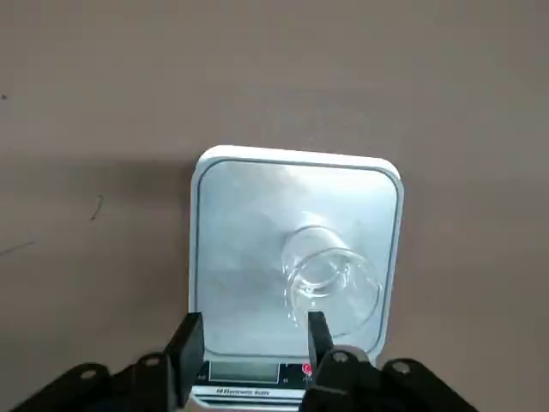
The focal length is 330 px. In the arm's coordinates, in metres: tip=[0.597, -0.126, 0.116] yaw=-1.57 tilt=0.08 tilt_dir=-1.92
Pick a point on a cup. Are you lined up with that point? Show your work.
Cup: at (331, 278)
Spot straight below the gripper: (255, 270)
Error right in the picture ≈ 0.054 m
Error up in the picture ≈ -0.008 m
Picture right, in the arm's axes = (cos(yaw), sin(yaw)) = (cos(-1.57), sin(-1.57)) = (0.001, -1.000)
Picture up, in the arm's axes = (-sin(yaw), cos(yaw)) = (1.000, 0.001)
Move = error right * picture right + error up * picture up = 0.054 * (0.001, -1.000) + (-0.008) * (1.000, 0.001) = (-0.008, -0.054) m
New position = tip + move = (0.597, -0.126) + (-0.008, -0.054) = (0.589, -0.180) m
Length of the move = sqrt((-0.008)^2 + (-0.054)^2) = 0.055 m
Lined up (within 0.02 m)? 0.055 >= 0.02, so no
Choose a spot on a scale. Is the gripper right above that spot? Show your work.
Scale: at (257, 197)
Spot straight below the gripper: (255, 270)
Error right in the picture ≈ 0.002 m
Error up in the picture ≈ 0.051 m
Picture right, in the arm's axes = (cos(yaw), sin(yaw)) = (cos(-1.57), sin(-1.57)) = (0.001, -1.000)
Picture up, in the arm's axes = (-sin(yaw), cos(yaw)) = (1.000, 0.001)
Move = error right * picture right + error up * picture up = 0.002 * (0.001, -1.000) + 0.051 * (1.000, 0.001) = (0.051, -0.002) m
New position = tip + move = (0.597, -0.126) + (0.051, -0.002) = (0.648, -0.128) m
Length of the move = sqrt(0.051^2 + (-0.002)^2) = 0.051 m
Lined up (within 0.02 m)? 0.051 >= 0.02, so no
